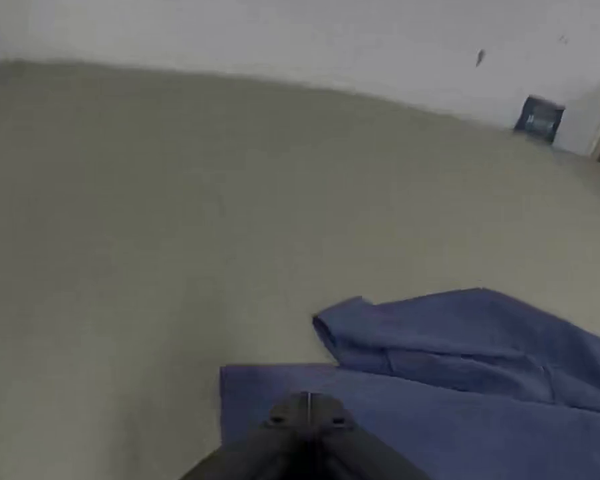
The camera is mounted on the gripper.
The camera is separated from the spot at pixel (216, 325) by 0.32m.
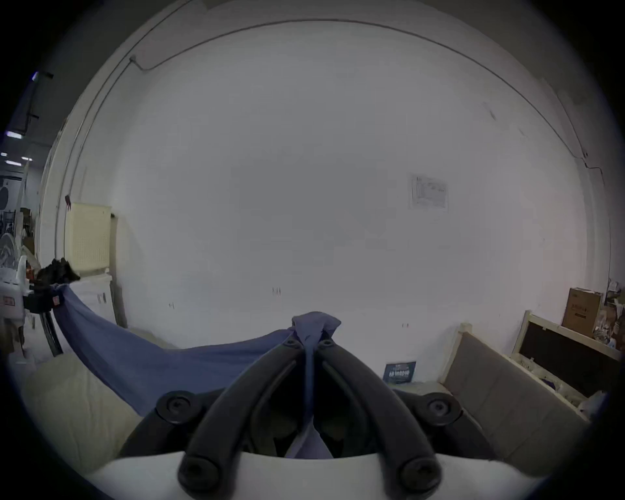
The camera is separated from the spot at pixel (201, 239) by 0.82m.
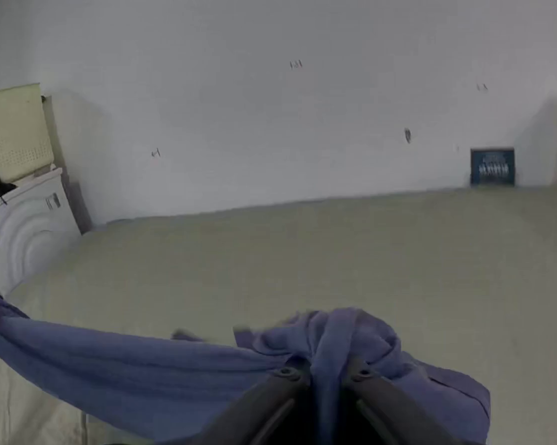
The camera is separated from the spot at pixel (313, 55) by 0.83m.
